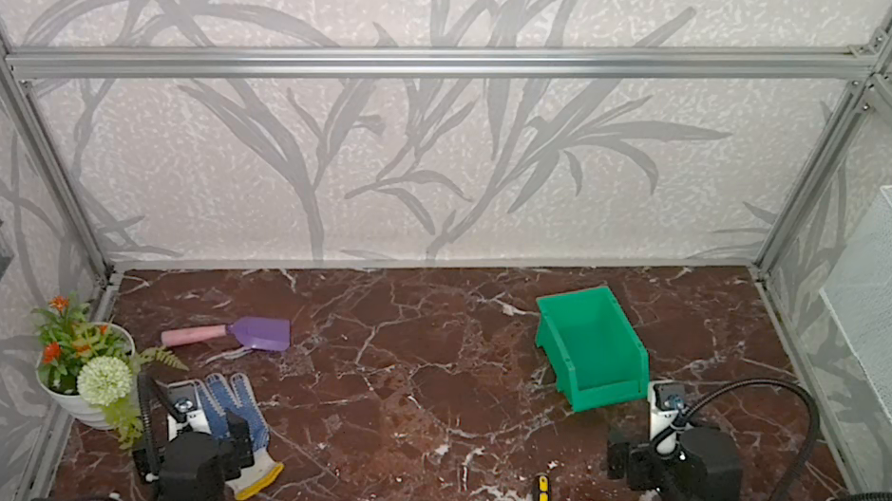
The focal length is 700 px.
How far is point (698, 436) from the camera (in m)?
0.764
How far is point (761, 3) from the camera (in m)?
0.927
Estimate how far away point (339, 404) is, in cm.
105.5
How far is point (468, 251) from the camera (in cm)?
126.3
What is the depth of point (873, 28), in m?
0.945
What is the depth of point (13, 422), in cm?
102.1
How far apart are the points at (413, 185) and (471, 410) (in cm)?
38.5
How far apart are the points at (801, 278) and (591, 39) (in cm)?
57.4
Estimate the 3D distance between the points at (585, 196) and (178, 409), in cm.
74.8
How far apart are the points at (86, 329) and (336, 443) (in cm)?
37.0
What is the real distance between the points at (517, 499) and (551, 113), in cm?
57.3
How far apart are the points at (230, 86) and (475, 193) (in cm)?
42.3
